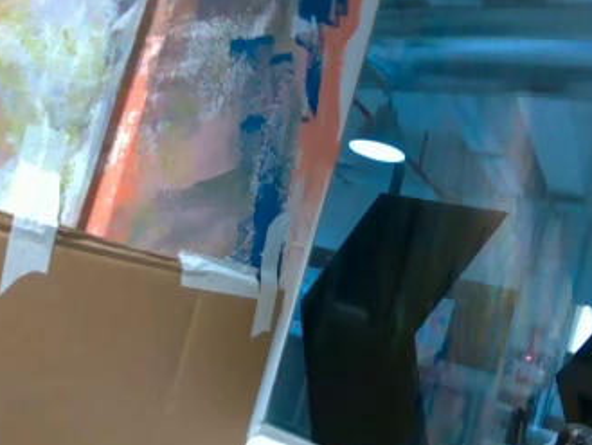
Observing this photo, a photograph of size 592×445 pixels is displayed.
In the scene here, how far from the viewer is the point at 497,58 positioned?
3.055ft

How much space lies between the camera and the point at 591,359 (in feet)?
2.607

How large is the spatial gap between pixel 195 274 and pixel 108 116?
243mm

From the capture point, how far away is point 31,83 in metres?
0.541

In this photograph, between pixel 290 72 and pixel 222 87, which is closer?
pixel 222 87

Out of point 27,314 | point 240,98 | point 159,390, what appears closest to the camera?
point 27,314

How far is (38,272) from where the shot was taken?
56.6cm

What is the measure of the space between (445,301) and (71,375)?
549 millimetres

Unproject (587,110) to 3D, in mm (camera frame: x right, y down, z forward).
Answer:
(413, -158, 860)

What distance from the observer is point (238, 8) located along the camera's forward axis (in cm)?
77.2

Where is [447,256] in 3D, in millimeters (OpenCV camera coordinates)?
(230, 53, 909)

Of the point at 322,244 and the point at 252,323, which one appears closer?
the point at 252,323

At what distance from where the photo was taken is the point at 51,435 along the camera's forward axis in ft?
1.983

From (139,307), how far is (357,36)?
619 millimetres

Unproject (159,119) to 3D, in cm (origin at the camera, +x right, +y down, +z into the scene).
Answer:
(-16.2, -12.0, 68.6)

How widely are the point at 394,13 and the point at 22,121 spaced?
2.271ft

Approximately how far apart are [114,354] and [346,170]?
1.715ft

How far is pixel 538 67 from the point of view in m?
0.901

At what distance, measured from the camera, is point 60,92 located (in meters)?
0.568

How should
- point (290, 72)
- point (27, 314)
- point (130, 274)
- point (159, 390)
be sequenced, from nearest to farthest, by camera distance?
point (27, 314) < point (130, 274) < point (159, 390) < point (290, 72)

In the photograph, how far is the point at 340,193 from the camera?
1016 mm

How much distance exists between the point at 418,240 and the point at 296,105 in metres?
0.286
